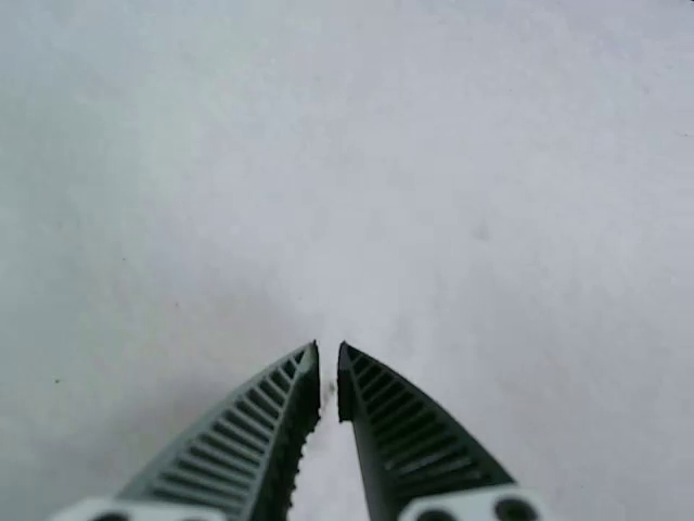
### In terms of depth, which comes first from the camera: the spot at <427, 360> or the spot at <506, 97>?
the spot at <427, 360>

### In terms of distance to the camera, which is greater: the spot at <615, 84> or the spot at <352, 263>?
the spot at <615, 84>

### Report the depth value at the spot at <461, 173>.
approx. 21.5cm

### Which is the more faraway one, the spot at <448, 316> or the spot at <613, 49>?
the spot at <613, 49>

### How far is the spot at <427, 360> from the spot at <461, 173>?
approx. 8.5cm

